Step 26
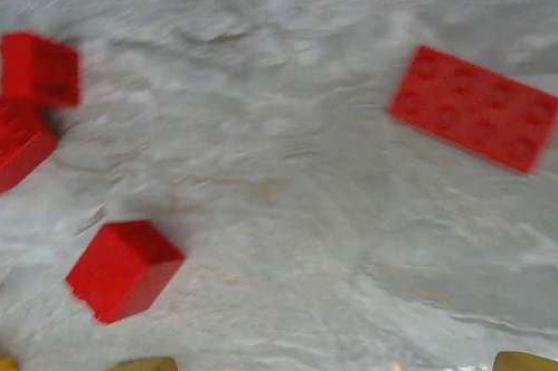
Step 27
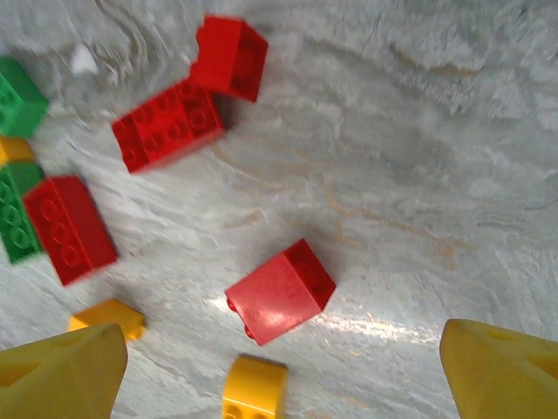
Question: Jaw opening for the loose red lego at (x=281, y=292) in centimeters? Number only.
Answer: 3.1

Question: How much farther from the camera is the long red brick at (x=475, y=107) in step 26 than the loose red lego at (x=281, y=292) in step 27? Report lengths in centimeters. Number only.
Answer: 2.4

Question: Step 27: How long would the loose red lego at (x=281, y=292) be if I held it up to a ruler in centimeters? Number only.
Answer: 4.8

